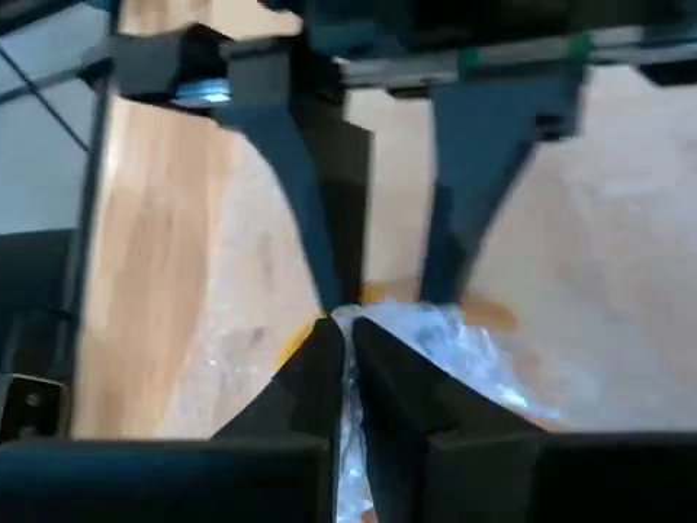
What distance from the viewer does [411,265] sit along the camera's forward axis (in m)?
0.262

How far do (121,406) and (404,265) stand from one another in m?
0.188

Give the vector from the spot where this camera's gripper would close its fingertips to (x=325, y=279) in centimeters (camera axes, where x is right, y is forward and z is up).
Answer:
(-0.7, 4.6, 1.3)

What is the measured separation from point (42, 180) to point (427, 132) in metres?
1.597

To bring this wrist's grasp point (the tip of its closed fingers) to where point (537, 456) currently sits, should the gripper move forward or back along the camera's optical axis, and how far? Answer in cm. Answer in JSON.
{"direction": "back", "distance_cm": 7.2}

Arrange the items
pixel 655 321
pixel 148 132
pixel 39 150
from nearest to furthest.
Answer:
pixel 655 321
pixel 148 132
pixel 39 150

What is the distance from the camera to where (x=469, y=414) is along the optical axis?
0.064m

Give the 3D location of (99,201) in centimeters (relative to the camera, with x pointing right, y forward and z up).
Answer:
(-19.3, 34.7, 4.7)

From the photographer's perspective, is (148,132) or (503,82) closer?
(503,82)

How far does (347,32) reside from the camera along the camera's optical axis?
0.430 feet

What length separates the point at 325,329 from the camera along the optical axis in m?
0.095

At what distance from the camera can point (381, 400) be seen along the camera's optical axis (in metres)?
0.077

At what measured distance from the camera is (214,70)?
15.5 centimetres

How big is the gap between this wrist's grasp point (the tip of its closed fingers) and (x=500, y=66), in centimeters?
7.7

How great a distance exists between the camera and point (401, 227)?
0.273 m

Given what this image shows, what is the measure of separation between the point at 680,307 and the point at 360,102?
211 millimetres

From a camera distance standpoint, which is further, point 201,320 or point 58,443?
point 201,320

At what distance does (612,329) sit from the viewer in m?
0.225

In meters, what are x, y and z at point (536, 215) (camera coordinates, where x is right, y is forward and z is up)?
(0.097, 0.256, 0.024)

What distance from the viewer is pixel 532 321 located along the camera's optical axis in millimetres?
234

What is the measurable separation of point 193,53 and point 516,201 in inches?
7.22

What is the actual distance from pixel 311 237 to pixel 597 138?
19.2 cm

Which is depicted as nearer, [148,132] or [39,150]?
[148,132]

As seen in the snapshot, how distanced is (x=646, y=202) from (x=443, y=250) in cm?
16.0

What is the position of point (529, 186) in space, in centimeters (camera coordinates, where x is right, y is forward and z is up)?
(9.6, 26.4, 4.0)

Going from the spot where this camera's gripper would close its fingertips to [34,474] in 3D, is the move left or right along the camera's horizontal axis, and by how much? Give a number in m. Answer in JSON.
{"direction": "left", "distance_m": 0.022}

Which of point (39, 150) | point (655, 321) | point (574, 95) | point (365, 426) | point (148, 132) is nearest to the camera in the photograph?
point (365, 426)
